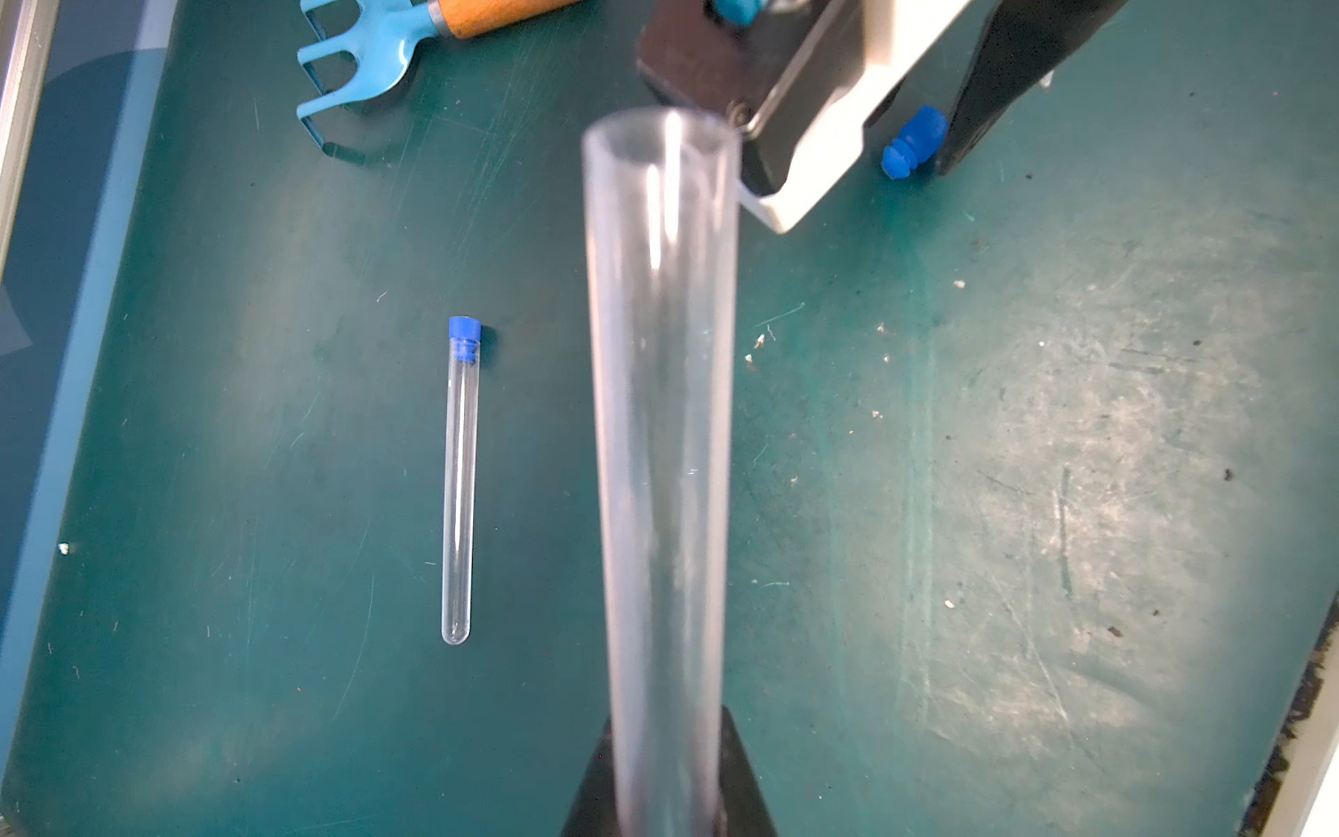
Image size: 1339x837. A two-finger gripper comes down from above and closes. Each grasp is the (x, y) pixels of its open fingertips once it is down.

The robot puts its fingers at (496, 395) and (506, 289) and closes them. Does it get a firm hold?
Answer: No

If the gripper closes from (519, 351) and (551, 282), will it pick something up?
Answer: No

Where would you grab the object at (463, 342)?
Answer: [[457, 374], [485, 308]]

